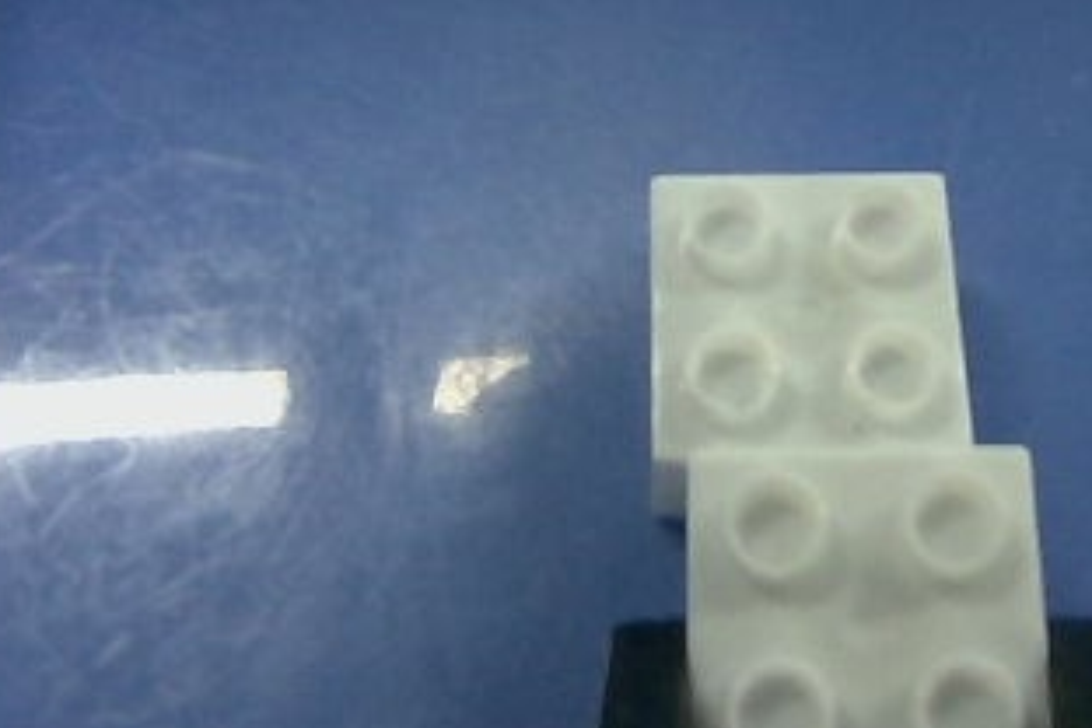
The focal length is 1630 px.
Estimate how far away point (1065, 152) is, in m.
0.202
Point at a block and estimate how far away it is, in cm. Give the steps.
Position in the image: (862, 582)
Edge pixels: (687, 636), (1044, 630)
Size in the image = sqrt((1044 - 687)^2 + (636 - 630)^2) = 357 px
Real size ≈ 3.1 cm
Depth = focal length * real size / size in the image = 1630 * 3.1 / 357 = 14.2 cm
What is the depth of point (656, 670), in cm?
14.5
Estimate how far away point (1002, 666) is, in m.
0.140
